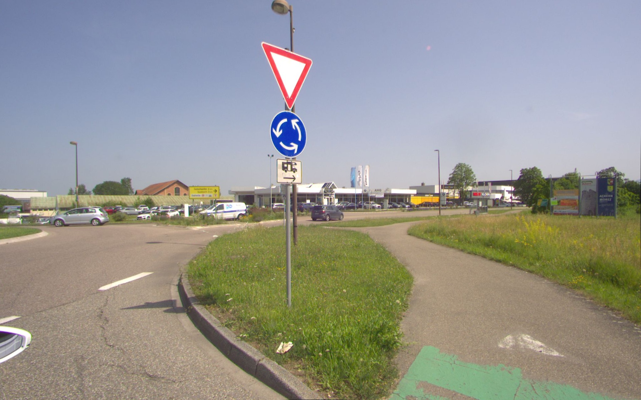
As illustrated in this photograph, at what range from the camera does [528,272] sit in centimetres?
747

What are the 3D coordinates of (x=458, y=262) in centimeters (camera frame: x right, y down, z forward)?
(372, 147, 883)

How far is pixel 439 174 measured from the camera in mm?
41435

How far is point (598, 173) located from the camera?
3277 centimetres

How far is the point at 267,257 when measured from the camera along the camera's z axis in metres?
8.20

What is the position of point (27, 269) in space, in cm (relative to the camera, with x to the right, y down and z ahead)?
(-658, 137, 736)

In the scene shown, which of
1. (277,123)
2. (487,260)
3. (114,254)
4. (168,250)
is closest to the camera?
(277,123)

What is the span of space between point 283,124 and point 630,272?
6.59 m

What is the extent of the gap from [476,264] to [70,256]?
11267 millimetres

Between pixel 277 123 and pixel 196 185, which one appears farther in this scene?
pixel 196 185

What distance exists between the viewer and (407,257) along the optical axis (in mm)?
9816

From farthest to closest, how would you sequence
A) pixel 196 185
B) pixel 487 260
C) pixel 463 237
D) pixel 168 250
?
pixel 196 185, pixel 463 237, pixel 168 250, pixel 487 260

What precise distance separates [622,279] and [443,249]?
5768 millimetres

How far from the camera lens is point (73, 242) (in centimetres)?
1270

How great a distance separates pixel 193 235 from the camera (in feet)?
55.0

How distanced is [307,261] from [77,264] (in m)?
5.76

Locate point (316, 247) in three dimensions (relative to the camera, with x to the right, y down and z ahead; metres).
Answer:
(-0.14, 1.22, 10.00)

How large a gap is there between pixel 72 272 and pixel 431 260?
887 centimetres

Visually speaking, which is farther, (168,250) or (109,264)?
(168,250)

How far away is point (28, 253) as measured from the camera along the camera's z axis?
9.55m

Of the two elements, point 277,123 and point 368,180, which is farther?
point 368,180

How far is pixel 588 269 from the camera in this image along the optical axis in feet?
22.4

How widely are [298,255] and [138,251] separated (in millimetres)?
5386
